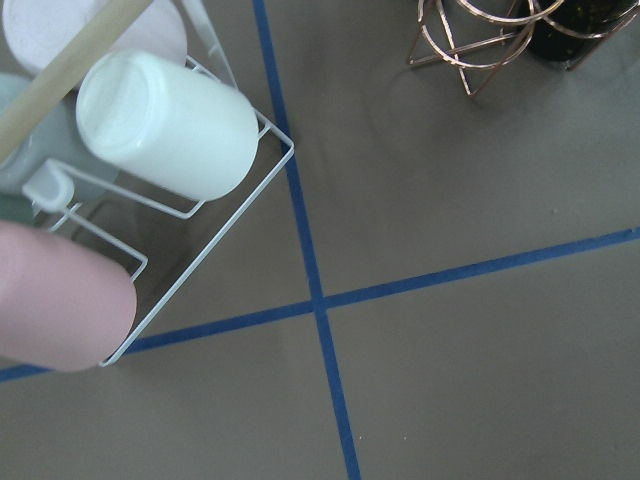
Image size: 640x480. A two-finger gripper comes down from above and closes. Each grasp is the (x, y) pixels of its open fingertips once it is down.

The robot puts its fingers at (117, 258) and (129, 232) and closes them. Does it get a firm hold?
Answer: Yes

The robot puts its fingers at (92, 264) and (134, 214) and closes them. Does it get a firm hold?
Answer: Yes

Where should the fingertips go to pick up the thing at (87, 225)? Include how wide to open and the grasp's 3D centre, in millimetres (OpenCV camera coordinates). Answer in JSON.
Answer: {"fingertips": [[103, 253], [122, 225]], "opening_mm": 26, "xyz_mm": [-169, -3, 378]}

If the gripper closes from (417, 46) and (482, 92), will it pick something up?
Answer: Yes

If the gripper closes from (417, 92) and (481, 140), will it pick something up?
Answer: No

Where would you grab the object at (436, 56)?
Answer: [[443, 82], [459, 51]]

